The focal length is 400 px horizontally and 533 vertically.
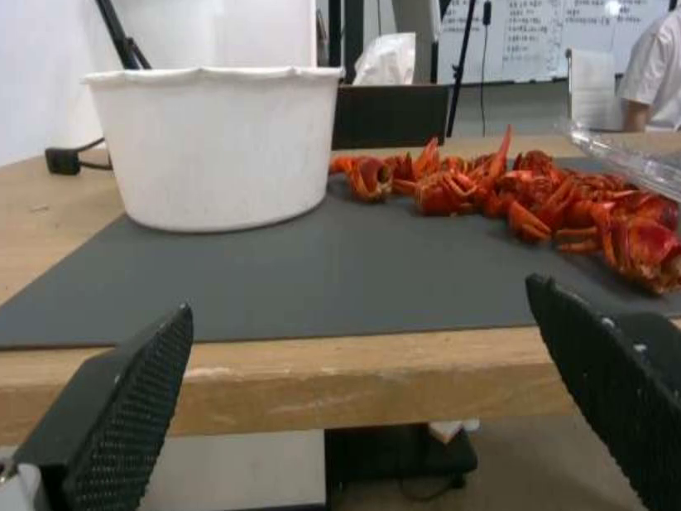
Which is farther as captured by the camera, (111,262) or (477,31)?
(477,31)

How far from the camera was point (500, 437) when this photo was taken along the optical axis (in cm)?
132.0

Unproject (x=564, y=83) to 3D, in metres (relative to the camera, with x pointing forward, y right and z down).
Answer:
(2.706, 1.469, -0.847)

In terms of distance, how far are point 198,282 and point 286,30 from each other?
554 mm

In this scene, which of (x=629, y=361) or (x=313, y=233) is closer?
(x=629, y=361)

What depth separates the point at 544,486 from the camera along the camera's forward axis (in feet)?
3.783

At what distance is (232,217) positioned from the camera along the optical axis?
31.4 cm

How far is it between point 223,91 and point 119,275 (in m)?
0.115

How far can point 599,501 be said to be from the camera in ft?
3.682

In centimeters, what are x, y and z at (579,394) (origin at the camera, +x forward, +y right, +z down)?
(9.9, 5.8, 2.5)

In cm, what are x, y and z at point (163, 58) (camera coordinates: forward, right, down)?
(72.9, -32.7, -27.2)

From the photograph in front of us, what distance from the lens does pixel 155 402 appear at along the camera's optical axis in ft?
0.306

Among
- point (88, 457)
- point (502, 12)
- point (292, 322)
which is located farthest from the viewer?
point (502, 12)

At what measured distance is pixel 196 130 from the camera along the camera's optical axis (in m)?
0.282

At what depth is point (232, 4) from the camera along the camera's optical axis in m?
0.702

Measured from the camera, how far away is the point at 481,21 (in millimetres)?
2487

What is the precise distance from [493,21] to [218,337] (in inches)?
107.53

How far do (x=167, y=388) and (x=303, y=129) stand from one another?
0.244 m

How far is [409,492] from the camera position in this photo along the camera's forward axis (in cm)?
111.5

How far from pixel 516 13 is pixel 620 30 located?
0.666 m

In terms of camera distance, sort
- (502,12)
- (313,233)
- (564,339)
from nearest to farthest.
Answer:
(564,339) → (313,233) → (502,12)

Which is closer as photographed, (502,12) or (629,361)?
(629,361)

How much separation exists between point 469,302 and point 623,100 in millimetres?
2045
